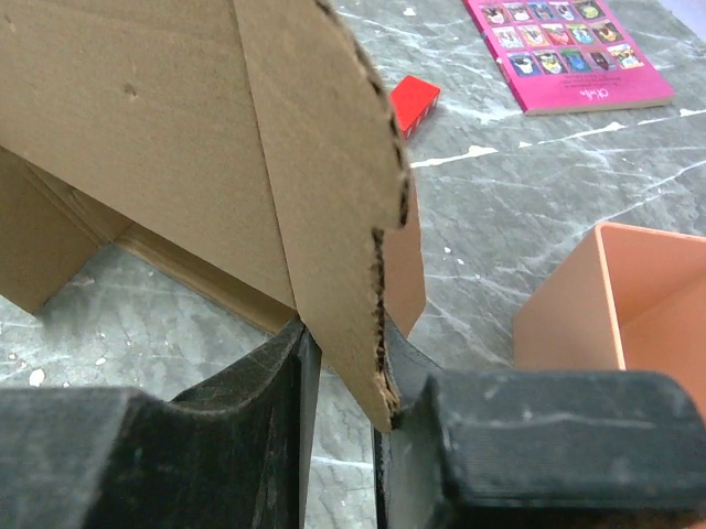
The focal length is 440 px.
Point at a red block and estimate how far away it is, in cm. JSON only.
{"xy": [415, 98], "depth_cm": 31.5}
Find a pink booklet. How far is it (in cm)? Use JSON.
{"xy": [567, 57], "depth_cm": 36.9}
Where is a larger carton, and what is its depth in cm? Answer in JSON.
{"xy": [216, 137], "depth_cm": 9.8}
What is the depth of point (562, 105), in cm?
33.8
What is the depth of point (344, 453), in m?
0.20
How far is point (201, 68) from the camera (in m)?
0.09
